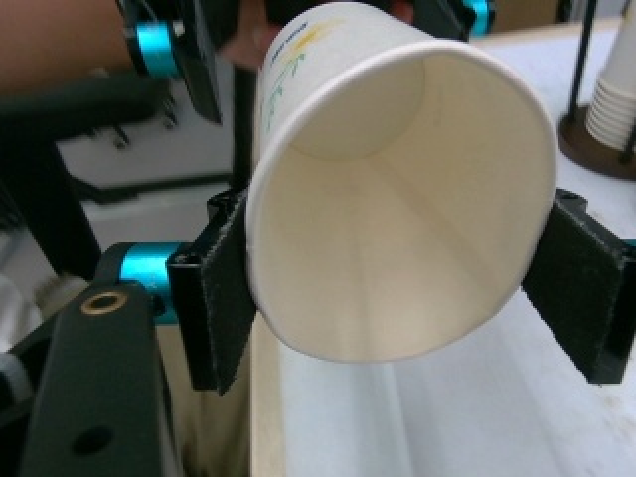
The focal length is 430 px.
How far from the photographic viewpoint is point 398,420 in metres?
0.190

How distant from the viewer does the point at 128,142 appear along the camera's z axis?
2.010m

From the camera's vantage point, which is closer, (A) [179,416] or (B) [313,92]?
(B) [313,92]

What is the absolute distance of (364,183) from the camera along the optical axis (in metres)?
0.137

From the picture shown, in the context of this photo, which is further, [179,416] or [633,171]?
[179,416]

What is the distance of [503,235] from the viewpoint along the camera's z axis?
9.2cm

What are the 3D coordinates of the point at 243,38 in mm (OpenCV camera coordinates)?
(-32, -86, 189)

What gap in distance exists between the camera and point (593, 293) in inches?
2.80

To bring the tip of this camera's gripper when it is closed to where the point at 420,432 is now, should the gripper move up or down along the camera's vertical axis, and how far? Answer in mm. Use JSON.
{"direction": "down", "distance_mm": 78}

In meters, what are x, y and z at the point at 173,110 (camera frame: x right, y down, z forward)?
(-0.707, -0.636, 2.208)

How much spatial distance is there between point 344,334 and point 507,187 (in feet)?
0.155

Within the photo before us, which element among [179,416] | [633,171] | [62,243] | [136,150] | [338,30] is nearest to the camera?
[338,30]

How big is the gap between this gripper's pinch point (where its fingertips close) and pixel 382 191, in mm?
29

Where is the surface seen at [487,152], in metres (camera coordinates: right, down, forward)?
(0.037, -0.019, 0.092)

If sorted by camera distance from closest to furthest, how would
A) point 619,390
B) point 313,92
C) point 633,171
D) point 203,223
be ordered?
point 313,92 < point 619,390 < point 633,171 < point 203,223

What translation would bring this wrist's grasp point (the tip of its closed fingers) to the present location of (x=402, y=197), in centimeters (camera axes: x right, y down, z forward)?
(0.6, -1.8, 1.5)

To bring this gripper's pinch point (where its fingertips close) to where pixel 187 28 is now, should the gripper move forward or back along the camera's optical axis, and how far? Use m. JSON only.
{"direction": "forward", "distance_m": 0.018}

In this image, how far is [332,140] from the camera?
142 millimetres

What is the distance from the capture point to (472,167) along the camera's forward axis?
0.327ft

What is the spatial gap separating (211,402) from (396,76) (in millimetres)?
292

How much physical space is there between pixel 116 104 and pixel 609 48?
0.512 meters

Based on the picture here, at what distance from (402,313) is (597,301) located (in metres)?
0.042

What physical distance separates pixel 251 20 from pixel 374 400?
176 millimetres

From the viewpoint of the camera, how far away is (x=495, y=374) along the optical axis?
0.197 m

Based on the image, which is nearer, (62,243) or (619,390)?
(619,390)

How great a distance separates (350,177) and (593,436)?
0.148 m

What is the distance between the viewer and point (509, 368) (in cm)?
19.8
